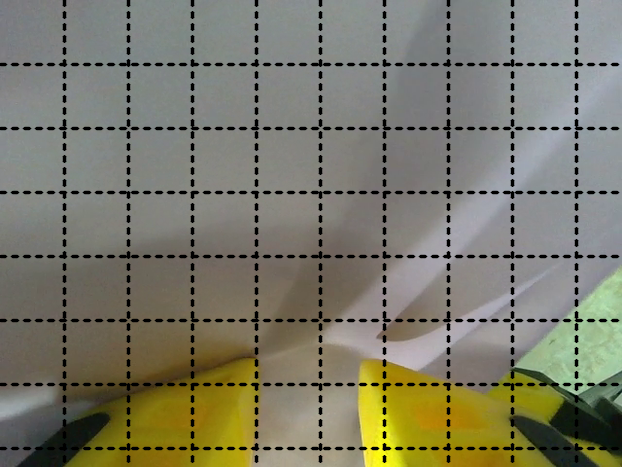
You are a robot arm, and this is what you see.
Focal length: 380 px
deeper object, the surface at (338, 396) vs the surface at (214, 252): The surface at (338, 396)
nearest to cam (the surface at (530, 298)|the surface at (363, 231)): The surface at (363, 231)
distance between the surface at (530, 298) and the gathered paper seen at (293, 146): 3.5 in
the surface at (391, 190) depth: 3.3 in
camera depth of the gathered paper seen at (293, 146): 2.7 in
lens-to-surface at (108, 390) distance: 2.9 in
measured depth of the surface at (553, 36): 3.1 in
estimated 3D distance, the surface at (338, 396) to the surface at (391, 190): 2.3 in
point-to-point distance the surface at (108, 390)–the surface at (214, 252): 1.4 in
